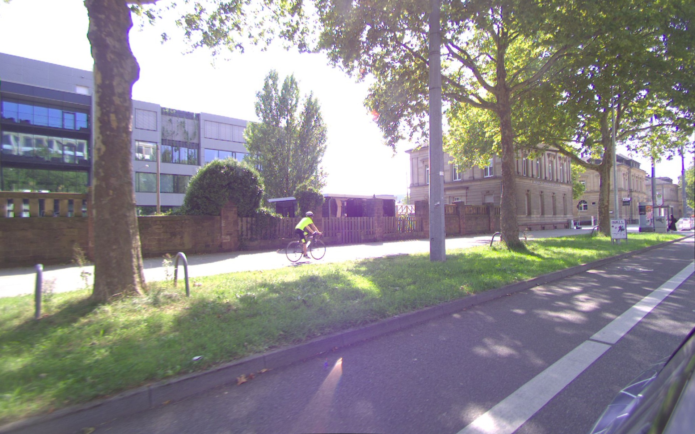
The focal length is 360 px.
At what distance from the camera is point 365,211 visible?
22817 mm

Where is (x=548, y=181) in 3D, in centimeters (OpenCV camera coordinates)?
(2235, -331, 3913)

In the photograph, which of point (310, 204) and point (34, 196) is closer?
point (34, 196)

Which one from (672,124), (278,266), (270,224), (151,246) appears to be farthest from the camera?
(672,124)

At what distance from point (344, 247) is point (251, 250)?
13.9ft

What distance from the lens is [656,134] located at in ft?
91.8

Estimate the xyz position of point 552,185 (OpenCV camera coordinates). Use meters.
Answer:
(23.24, -2.89, 39.86)

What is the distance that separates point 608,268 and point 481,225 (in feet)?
67.7

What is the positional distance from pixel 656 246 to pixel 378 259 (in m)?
13.3

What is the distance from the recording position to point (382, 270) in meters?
8.59

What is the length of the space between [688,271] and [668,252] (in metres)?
5.81

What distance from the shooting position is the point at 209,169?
15.1 meters

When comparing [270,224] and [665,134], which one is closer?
[270,224]

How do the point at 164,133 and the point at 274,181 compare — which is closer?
the point at 274,181

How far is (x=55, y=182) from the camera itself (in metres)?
72.4

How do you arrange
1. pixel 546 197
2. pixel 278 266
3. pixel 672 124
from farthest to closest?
pixel 546 197
pixel 672 124
pixel 278 266

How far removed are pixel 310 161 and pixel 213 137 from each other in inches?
1019

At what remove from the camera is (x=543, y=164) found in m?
38.9

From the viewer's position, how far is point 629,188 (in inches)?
2519

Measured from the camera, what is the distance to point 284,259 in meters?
12.3

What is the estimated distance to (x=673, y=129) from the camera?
86.4ft

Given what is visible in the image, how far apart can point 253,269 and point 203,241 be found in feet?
20.2

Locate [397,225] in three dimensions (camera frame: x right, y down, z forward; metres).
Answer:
(3.48, 0.80, 22.85)
